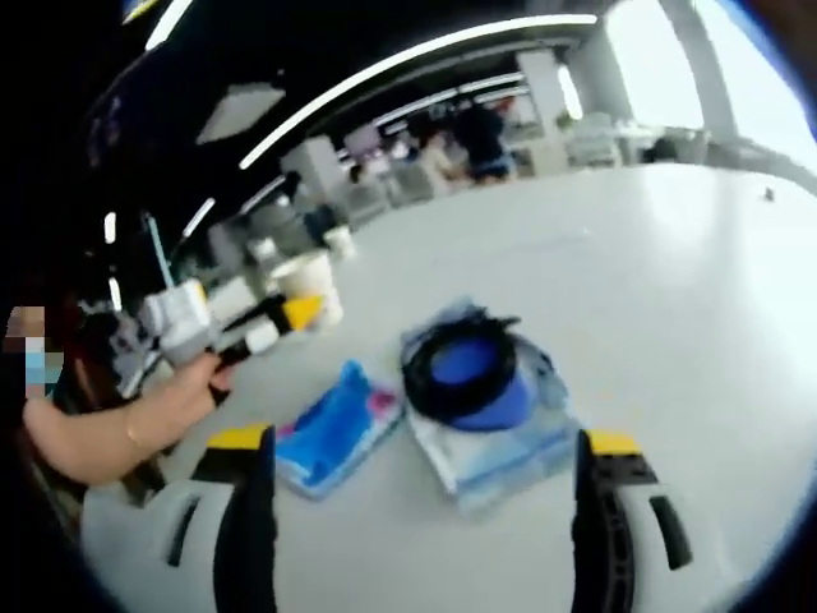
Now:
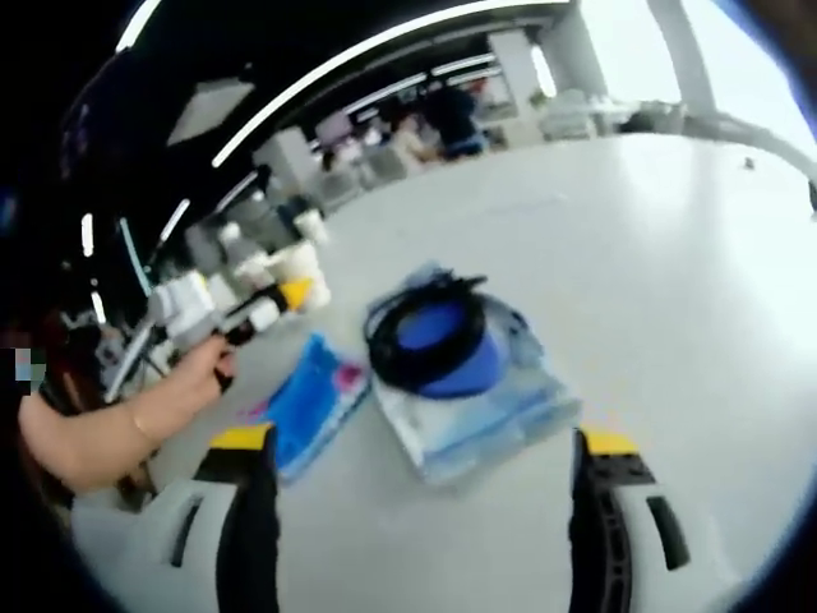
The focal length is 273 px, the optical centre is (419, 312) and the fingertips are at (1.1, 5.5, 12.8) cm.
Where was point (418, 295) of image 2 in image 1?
[450, 330]
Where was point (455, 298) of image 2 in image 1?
[487, 336]
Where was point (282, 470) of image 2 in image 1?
[310, 486]
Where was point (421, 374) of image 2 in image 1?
[454, 408]
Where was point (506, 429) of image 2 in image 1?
[529, 464]
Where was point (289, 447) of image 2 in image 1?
[319, 466]
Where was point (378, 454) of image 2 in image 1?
[410, 477]
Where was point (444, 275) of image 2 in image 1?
[478, 312]
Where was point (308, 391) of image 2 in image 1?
[341, 414]
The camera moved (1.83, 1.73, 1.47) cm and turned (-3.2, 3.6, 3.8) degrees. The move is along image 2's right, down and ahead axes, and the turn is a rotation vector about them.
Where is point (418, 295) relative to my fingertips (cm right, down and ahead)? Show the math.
Match in image 1: (450, 330)
Lens distortion: small
Without the rotation = (450, 330) rotated by (3.2, -3.6, -3.8) degrees = (433, 313)
Disparity in y = 313 − 295 = 18 px
Pixels from centre = 313 − 312 = 1 px
Depth = (focal length × move down − pixels from centre × move ahead) / disparity = (273 × 1.73 − 1 × 1.47) / 18 = (472.29 − 1.47) / 18 = 470.82 / 18 = 26.2 cm
Right of the camera = (x − centre x) × depth / focal length = (418 − 419) × 26.2 / 273 = -0.1 cm
Down from the camera = (y − centre y) × depth / focal length = (295 − 312) × 26.2 / 273 = -1.6 cm
From the fingertips = (right, down, depth) − fingertips = (-0.1, -1.6, 26.2) − (1.1, 5.5, 12.8) = (-1.2, -7.1, 13.4) cm
Between the fingers? no
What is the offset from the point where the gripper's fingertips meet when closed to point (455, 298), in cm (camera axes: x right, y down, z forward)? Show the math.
Match in image 1: (487, 336)
Lens distortion: small
Without the rotation = (487, 336) rotated by (3.2, -3.6, -3.8) degrees = (470, 317)
Disparity in y = 317 − 298 = 19 px
Pixels from centre = 317 − 312 = 5 px
Depth = (focal length × move down − pixels from centre × move ahead) / disparity = (273 × 1.73 − 5 × 1.47) / 19 = (472.29 − 7.35) / 19 = 464.94 / 19 = 24.5 cm
Right of the camera = (x − centre x) × depth / focal length = (455 − 419) × 24.5 / 273 = 3.2 cm
Down from the camera = (y − centre y) × depth / focal length = (298 − 312) × 24.5 / 273 = -1.3 cm
From the fingertips = (right, down, depth) − fingertips = (3.2, -1.3, 24.5) − (1.1, 5.5, 12.8) = (2.1, -6.8, 11.7) cm
Between the fingers? no
